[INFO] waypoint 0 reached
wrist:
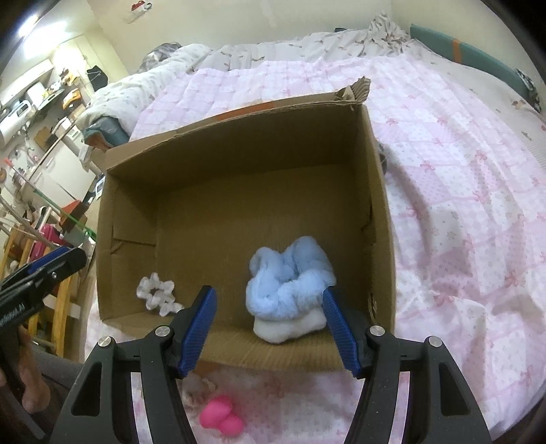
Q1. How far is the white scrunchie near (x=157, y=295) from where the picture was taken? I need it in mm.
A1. 229mm.

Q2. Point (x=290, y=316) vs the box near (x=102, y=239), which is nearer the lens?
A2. Point (x=290, y=316).

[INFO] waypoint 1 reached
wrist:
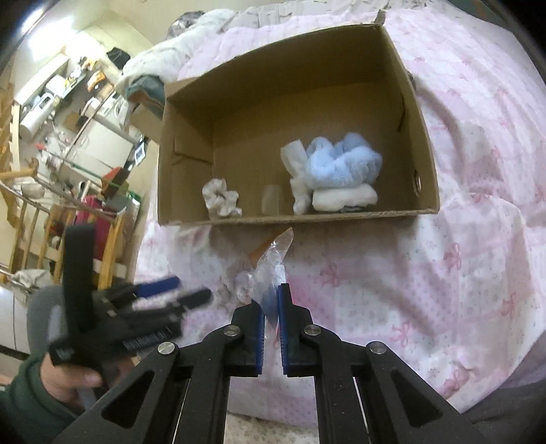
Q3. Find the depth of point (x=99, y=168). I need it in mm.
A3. 1758mm.

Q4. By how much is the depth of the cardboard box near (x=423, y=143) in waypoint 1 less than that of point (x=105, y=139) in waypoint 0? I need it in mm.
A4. 274mm.

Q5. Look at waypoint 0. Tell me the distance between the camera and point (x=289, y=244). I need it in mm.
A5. 223mm.

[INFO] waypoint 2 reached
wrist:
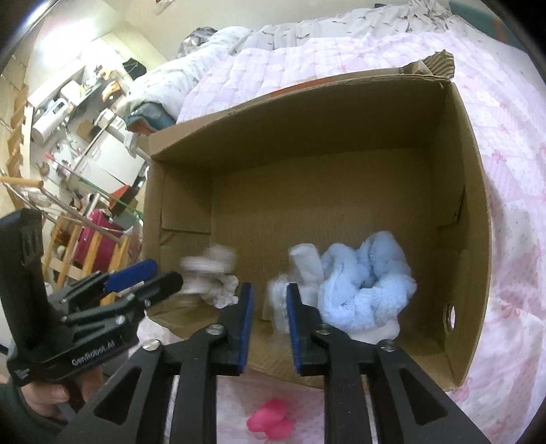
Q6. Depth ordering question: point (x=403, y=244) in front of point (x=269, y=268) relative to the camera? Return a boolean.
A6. True

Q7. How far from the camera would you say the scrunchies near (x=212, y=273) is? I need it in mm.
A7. 244mm.

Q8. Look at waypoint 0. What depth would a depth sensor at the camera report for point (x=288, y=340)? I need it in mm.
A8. 163mm.

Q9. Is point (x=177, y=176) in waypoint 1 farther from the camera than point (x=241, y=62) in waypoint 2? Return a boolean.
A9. False

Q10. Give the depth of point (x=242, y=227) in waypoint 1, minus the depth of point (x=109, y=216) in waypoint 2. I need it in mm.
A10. -1323mm.

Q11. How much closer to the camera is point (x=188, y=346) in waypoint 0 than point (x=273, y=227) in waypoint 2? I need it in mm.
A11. 160mm.

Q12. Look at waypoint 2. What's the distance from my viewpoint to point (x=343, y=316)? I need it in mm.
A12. 123mm.

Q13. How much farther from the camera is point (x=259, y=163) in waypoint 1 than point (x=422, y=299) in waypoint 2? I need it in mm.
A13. 129mm.

